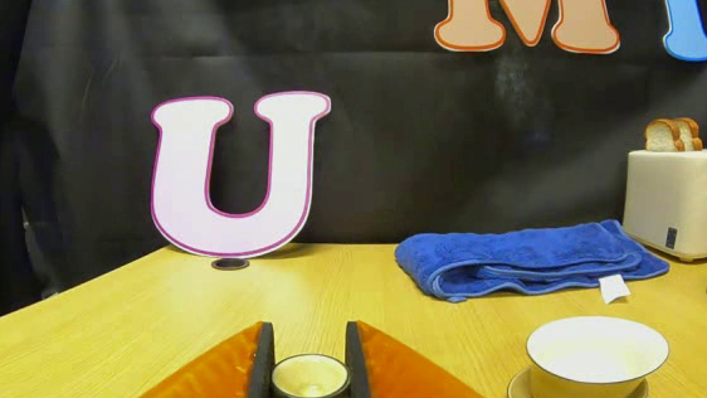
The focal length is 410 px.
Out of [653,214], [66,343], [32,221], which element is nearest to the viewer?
[66,343]

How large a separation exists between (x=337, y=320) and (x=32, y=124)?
719 mm

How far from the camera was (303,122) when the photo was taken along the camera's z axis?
2.251 ft

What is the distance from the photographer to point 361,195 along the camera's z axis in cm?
72.0

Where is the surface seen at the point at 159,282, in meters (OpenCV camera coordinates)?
(-0.248, 0.131, 0.472)

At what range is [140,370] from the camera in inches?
9.34

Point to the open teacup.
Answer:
(594,362)

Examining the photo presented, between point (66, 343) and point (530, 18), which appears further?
point (530, 18)

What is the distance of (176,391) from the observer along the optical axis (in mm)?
84

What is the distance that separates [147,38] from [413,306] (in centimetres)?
72.5

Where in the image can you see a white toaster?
(674,198)

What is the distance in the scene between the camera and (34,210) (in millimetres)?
633

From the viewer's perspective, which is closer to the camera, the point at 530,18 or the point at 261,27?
the point at 530,18

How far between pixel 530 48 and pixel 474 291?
476 mm

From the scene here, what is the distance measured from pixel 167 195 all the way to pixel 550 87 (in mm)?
716

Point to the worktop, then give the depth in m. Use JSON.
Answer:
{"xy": [76, 344], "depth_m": 0.244}

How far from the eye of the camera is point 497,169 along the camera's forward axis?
27.41 inches

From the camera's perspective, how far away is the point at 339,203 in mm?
726

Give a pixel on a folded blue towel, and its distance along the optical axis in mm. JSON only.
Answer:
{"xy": [528, 256], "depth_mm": 516}

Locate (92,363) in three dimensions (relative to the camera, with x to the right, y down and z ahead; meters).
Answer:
(-0.181, 0.144, 0.225)

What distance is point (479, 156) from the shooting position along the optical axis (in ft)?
2.27
